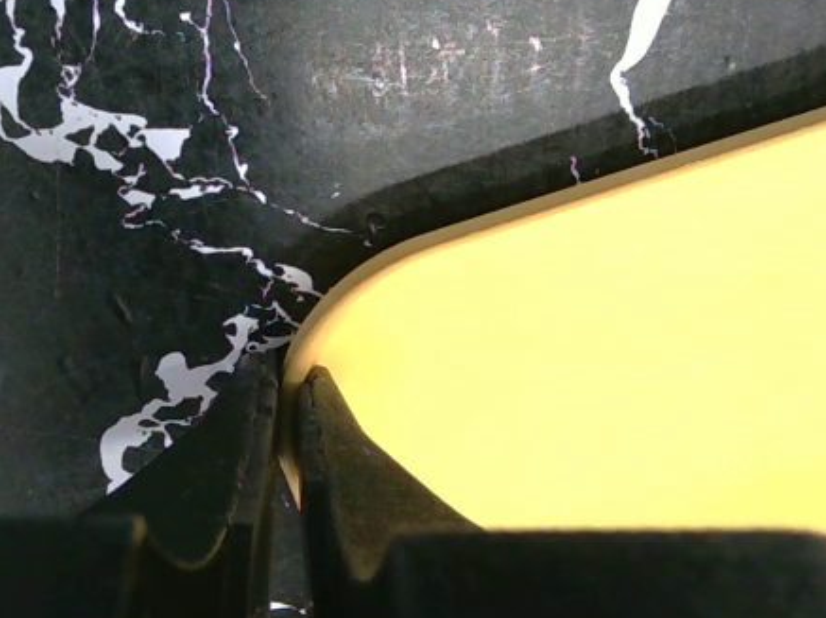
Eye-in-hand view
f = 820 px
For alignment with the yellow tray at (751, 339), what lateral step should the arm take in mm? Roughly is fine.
The left/right displacement of the yellow tray relative to the tool tip is 92 millimeters right.
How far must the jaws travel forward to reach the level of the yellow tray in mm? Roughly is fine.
The gripper's remaining advance to be level with the yellow tray is 12 millimeters.
